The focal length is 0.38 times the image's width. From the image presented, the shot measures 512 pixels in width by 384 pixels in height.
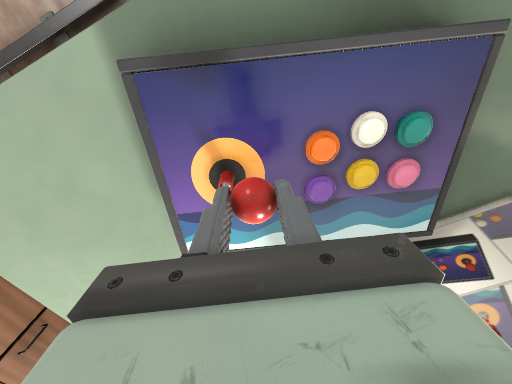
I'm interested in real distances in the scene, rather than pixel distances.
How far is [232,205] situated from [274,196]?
0.03m

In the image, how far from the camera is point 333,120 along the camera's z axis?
19.7cm

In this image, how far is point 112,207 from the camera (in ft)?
0.96

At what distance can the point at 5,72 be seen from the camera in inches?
34.87

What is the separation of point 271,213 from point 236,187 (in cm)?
3.1

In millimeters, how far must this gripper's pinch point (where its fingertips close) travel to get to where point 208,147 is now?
75

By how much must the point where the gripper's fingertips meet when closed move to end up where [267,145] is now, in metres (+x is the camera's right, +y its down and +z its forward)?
(0.013, -0.047, 0.042)

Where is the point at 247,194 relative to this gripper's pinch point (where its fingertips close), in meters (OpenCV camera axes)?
(-0.004, 0.000, -0.024)

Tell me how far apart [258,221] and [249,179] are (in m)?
0.03

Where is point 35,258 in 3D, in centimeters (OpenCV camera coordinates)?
(-34.4, 10.4, 32.8)

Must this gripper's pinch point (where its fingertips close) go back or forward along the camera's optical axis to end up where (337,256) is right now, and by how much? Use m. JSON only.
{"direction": "back", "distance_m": 0.095}

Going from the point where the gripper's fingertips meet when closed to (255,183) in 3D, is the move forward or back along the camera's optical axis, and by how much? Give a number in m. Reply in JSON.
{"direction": "back", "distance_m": 0.020}

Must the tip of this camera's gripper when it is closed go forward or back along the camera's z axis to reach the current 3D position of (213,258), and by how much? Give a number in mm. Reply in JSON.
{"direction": "back", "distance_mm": 89}

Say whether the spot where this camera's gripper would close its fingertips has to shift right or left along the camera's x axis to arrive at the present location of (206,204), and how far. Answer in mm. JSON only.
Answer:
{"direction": "left", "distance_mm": 53}

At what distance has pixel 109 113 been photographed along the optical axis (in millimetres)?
237

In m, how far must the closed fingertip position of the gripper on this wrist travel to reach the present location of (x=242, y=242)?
0.11

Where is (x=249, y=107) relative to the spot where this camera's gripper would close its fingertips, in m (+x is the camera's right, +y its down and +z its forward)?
(-0.004, -0.078, 0.025)

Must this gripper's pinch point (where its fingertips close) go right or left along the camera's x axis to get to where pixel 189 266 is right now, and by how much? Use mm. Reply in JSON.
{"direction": "left", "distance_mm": 21}

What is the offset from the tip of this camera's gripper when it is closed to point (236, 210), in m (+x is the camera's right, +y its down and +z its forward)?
(-0.012, 0.011, -0.018)

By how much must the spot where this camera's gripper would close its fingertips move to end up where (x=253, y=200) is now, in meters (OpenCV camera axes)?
(0.000, 0.004, -0.025)
